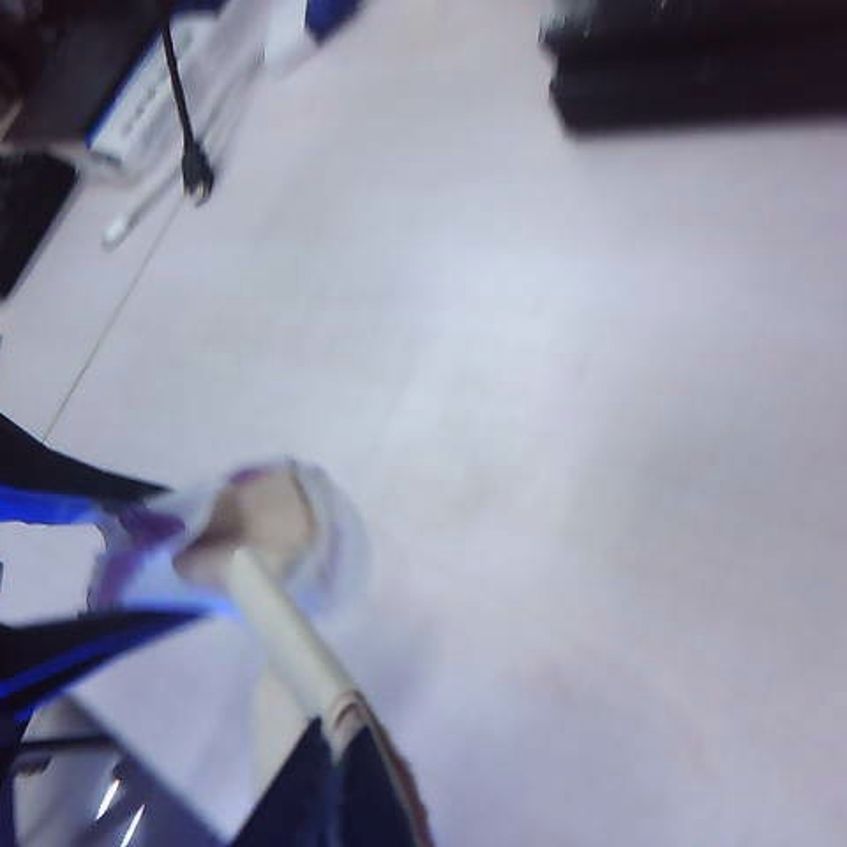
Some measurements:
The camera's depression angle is 45 deg.
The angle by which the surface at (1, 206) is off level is 8 deg.
